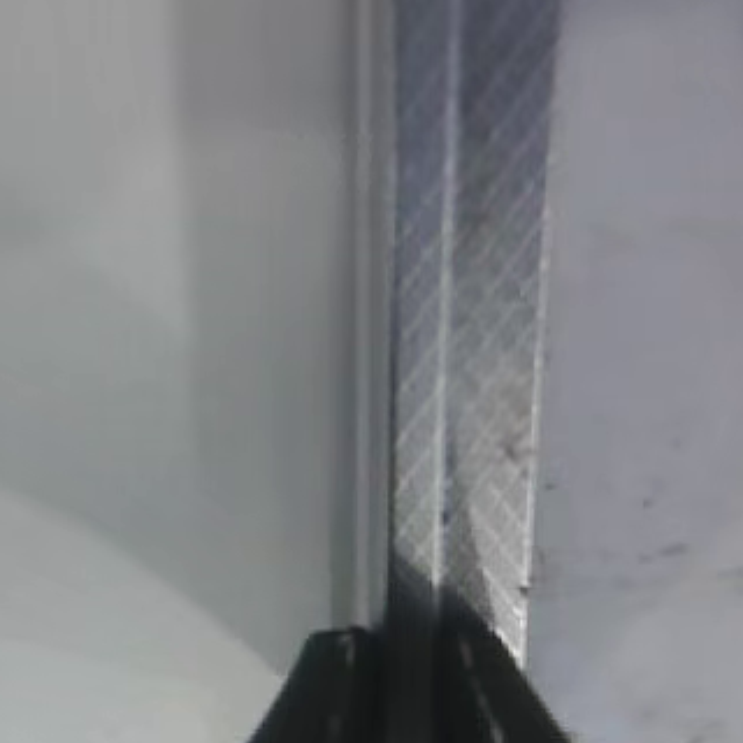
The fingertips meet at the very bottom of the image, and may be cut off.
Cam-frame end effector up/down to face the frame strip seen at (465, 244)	up
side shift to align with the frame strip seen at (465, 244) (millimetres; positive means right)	5
